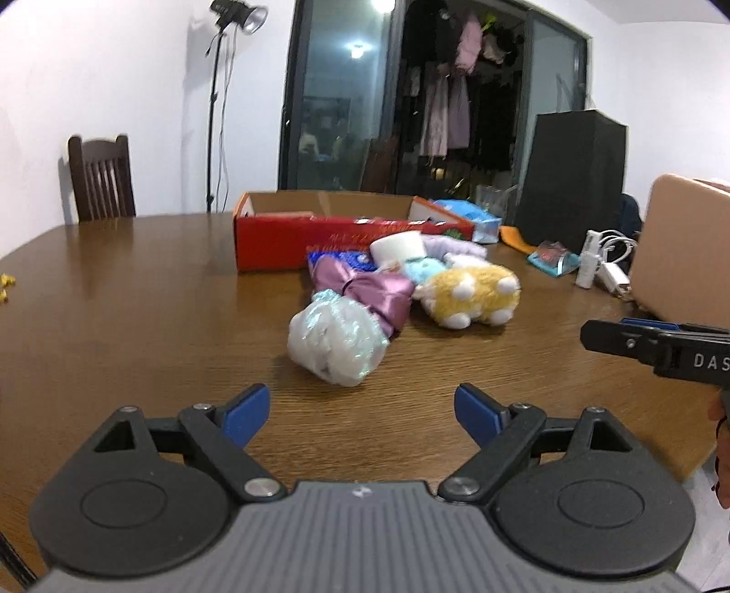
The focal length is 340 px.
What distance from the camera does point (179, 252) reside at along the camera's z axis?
44.6 cm

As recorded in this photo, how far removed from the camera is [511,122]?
293.1cm

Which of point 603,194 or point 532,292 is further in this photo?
point 603,194

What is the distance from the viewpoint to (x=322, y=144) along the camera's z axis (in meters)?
1.941

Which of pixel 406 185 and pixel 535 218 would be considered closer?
pixel 535 218

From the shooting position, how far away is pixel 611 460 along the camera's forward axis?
0.057 m

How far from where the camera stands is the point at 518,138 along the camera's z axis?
6.906ft

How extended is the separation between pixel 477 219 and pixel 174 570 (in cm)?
66.5

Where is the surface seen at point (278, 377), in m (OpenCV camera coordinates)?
(-0.060, 0.051, 0.233)

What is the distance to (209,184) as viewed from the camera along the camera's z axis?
62.63 inches

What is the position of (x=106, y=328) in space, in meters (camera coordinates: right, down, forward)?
(-0.242, 0.022, 0.254)

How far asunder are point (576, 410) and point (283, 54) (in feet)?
6.744

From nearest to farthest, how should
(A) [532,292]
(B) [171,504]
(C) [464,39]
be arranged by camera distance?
(B) [171,504] < (A) [532,292] < (C) [464,39]

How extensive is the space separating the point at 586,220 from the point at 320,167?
1.784 meters

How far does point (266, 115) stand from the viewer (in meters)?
1.638

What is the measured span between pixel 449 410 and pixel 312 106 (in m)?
2.060

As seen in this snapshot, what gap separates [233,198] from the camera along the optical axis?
1.796m

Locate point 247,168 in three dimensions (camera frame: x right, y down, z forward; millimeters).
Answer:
(-660, -782, 1746)

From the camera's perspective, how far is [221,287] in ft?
1.161

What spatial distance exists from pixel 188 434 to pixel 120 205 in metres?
1.186

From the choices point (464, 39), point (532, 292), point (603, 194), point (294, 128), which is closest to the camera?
point (532, 292)

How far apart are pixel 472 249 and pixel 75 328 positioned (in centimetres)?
45.7

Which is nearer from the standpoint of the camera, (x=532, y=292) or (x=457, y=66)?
(x=532, y=292)
